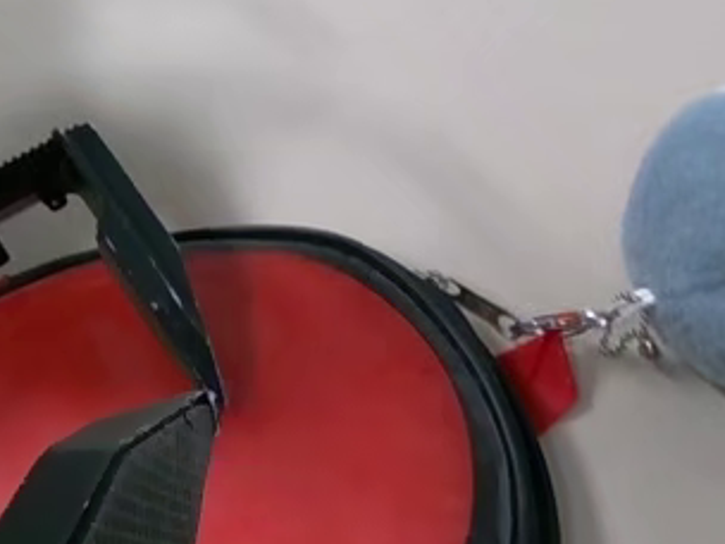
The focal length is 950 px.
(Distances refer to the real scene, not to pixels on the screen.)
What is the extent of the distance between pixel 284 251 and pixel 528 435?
0.259 ft

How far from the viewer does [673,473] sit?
8.41 inches

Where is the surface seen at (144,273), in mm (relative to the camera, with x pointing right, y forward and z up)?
(-49, 218, -1)

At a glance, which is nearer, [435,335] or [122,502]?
[122,502]

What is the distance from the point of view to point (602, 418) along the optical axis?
0.22 m

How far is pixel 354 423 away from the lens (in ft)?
0.69

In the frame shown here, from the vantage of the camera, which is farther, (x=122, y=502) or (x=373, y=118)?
(x=373, y=118)

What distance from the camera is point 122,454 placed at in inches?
3.13

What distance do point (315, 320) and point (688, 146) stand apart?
0.308ft

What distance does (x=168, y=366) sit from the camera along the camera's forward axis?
8.93 inches

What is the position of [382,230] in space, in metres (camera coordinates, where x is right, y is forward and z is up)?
(0.006, 0.273, 0.012)

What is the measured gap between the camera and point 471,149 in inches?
11.41

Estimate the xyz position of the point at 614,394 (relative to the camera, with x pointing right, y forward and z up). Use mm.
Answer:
(62, 227, -30)

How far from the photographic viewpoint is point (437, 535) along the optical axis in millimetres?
190

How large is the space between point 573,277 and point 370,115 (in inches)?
3.64

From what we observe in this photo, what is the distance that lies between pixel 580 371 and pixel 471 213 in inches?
2.45

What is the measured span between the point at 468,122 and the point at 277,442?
5.22 inches

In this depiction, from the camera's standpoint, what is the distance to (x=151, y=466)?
84mm

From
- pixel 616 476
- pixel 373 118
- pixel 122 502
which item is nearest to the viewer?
pixel 122 502

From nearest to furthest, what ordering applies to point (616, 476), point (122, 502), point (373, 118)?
1. point (122, 502)
2. point (616, 476)
3. point (373, 118)

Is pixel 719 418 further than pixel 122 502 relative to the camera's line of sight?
Yes

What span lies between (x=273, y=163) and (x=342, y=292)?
7.9cm

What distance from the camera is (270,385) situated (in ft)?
0.72
